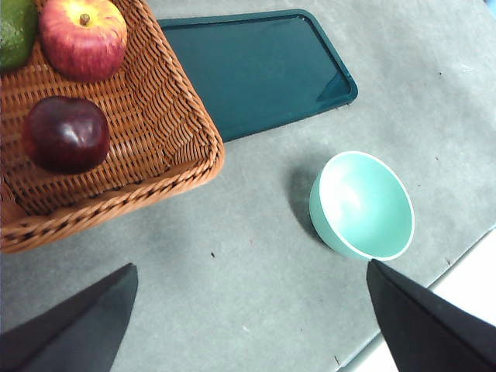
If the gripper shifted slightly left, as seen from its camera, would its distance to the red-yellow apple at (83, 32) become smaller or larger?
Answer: smaller
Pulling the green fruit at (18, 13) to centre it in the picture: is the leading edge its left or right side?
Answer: right
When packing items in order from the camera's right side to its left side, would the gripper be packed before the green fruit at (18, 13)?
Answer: yes
